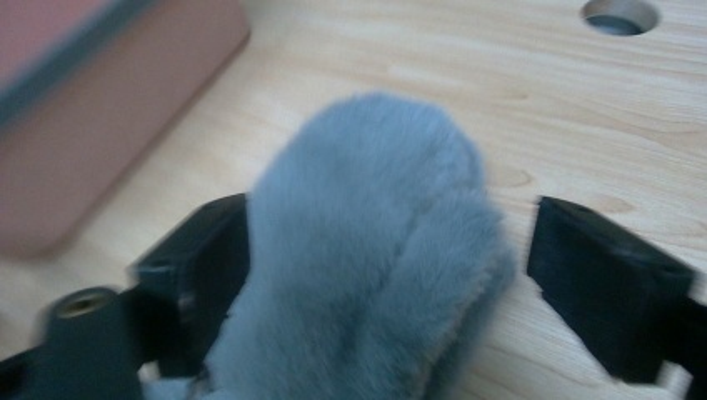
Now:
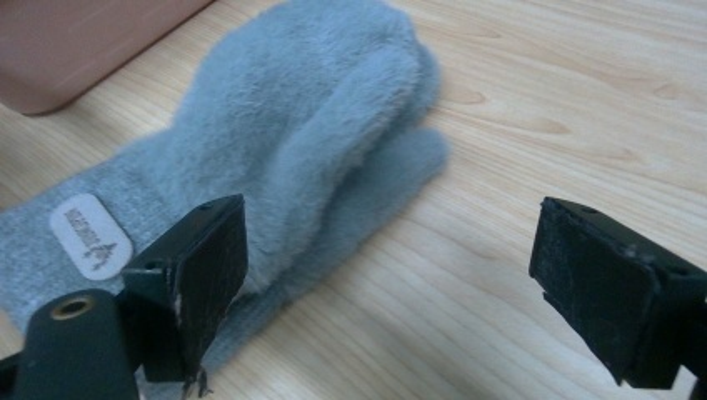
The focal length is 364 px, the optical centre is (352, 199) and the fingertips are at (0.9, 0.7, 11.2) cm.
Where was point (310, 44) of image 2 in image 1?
[360, 184]
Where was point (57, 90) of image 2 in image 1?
[52, 231]
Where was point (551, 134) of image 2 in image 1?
[614, 213]
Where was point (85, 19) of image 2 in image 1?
[75, 152]
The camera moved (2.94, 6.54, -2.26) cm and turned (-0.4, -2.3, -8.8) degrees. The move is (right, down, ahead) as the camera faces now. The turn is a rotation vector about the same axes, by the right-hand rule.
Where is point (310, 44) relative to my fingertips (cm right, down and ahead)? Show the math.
Same point in image 1: (360, 184)
Lens distortion: small
With the camera's turn undone = (360, 184) rotated by (0.4, 2.3, 8.8) degrees = (377, 184)
Disparity in y = 184 - 44 = 140 px
Pixels from centre = 184 - 199 = -15 px
Depth = (focal length * move down - pixels from centre * move ahead) / disparity = (364 * 6.54 - (-15) * (-2.26)) / 140 = (2380.56 - 33.9) / 140 = 2346.66 / 140 = 16.8 cm
Right of the camera = (x - centre x) * depth / focal length = (310 - 352) * 16.8 / 364 = -1.9 cm
Down from the camera = (y - centre y) * depth / focal length = (44 - 199) * 16.8 / 364 = -7.2 cm
From the fingertips = (right, down, depth) - fingertips = (-1.9, -7.2, 16.8) - (0.9, 0.7, 11.2) = (-2.8, -7.9, 5.6) cm
Is that point where the fingertips would close? no
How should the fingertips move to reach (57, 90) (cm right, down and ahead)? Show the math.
Same point in image 1: (52, 231)
Lens distortion: small
With the camera's turn undone = (52, 231) rotated by (0.4, 2.3, 8.8) degrees = (75, 184)
Disparity in y = 184 - 90 = 94 px
Pixels from centre = 184 - 199 = -15 px
Depth = (focal length * move down - pixels from centre * move ahead) / disparity = (364 * 6.54 - (-15) * (-2.26)) / 94 = (2380.56 - 33.9) / 94 = 2346.66 / 94 = 25.0 cm
Right of the camera ~ -20.5 cm
Down from the camera ~ -7.6 cm
From the fingertips = (right, down, depth) - fingertips = (-20.5, -7.6, 25.0) - (0.9, 0.7, 11.2) = (-21.4, -8.3, 13.8) cm
Is that point where the fingertips would close? no
